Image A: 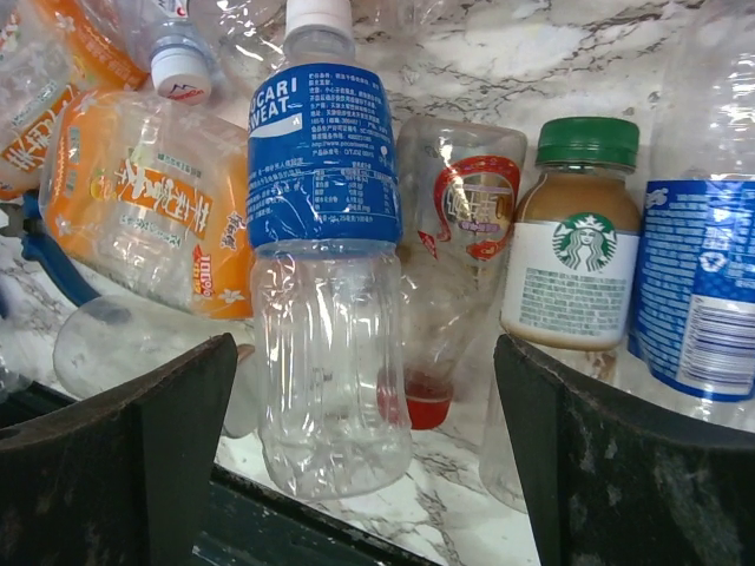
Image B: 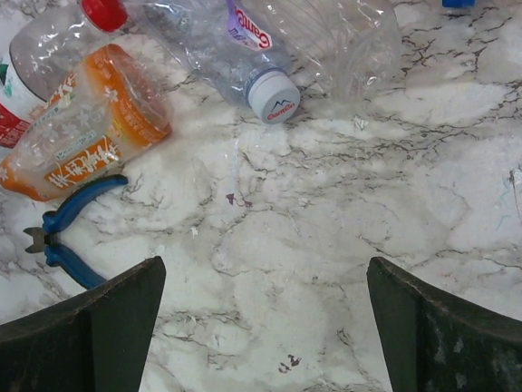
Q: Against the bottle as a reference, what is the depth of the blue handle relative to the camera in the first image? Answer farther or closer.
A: Farther
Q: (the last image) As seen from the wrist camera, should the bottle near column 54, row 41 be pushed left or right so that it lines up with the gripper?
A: Right
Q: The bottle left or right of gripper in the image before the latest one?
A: Left
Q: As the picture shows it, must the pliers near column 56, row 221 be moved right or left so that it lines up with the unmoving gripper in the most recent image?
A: Right
